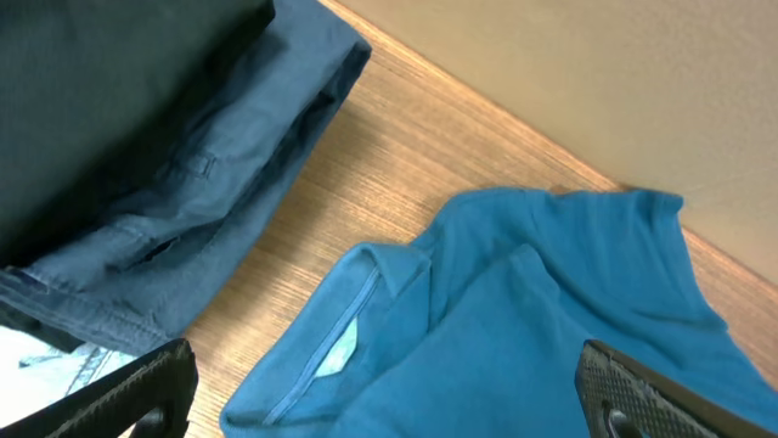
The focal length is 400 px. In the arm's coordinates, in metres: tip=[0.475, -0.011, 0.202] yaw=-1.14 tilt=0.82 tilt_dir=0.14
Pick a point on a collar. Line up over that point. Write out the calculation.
Collar: at (319, 319)
Going straight down, the gripper lands at: (302, 352)
Offset right in the image ≈ 0.010 m
Offset up in the image ≈ 0.023 m
Image right, in the arm's axes = (cos(yaw), sin(yaw)) = (cos(-1.14), sin(-1.14)) = (0.418, -0.909)
Image up, in the arm's axes = (-sin(yaw), cos(yaw)) = (0.909, 0.418)
Move = offset right × image right + offset up × image up = 0.010 × (0.418, -0.909) + 0.023 × (0.909, 0.418) = (0.025, 0.001) m
Target = tip + move = (0.475, -0.011) + (0.025, 0.001) = (0.500, -0.010) m
Distance to move = √(0.025² + 0.001²) = 0.025 m
Lined up before moving (within 0.02 m)? 0.025 ≥ 0.02, so no
